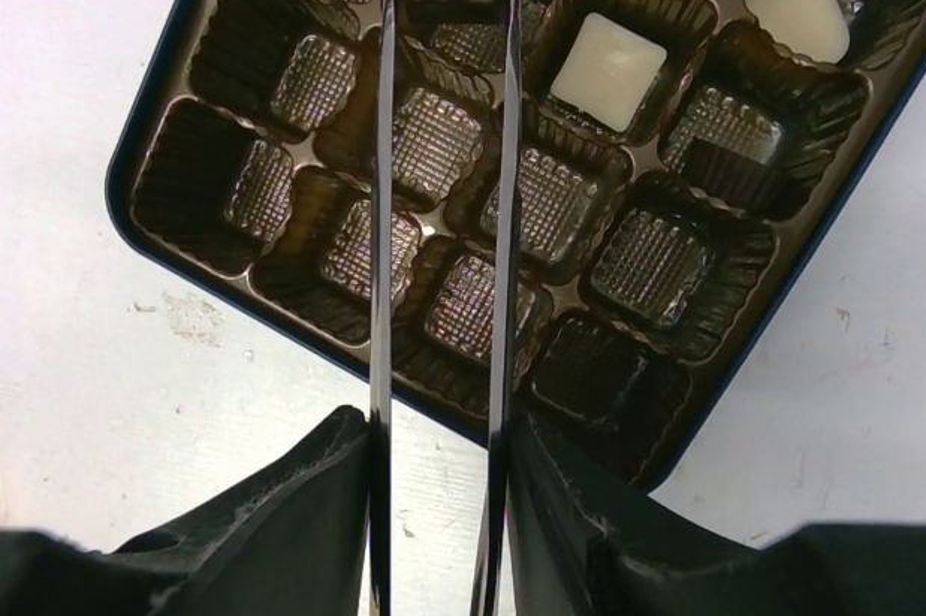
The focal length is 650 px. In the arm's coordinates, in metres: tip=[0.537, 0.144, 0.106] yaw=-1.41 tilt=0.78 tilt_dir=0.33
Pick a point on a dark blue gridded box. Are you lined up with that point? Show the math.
Dark blue gridded box: at (228, 124)
Spot straight below the gripper: (465, 383)
Gap right in the picture ≈ -0.077 m
Gap up in the picture ≈ 0.080 m
Picture right, in the arm's axes = (cos(yaw), sin(yaw)) = (cos(-1.41), sin(-1.41)) = (0.160, -0.987)
Picture up, in the arm's axes = (-sin(yaw), cos(yaw)) = (0.987, 0.160)
Move = gap right · picture right + gap up · picture up = -0.077 · (0.160, -0.987) + 0.080 · (0.987, 0.160) = (0.067, 0.089) m
New position = tip + move = (0.537, 0.144) + (0.067, 0.089) = (0.604, 0.233) m
Distance to move = √(0.067² + 0.089²) = 0.111 m
Lined up (within 0.02 m)? 0.111 ≥ 0.02, so no
